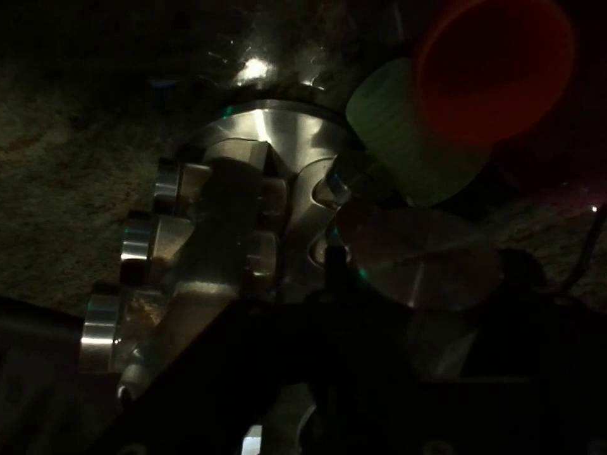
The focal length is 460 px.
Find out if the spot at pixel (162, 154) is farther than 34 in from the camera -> no
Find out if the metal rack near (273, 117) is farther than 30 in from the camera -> no
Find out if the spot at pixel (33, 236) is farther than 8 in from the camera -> yes
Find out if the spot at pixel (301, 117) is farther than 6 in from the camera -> yes
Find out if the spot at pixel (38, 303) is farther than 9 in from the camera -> yes
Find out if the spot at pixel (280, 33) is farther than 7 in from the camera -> yes
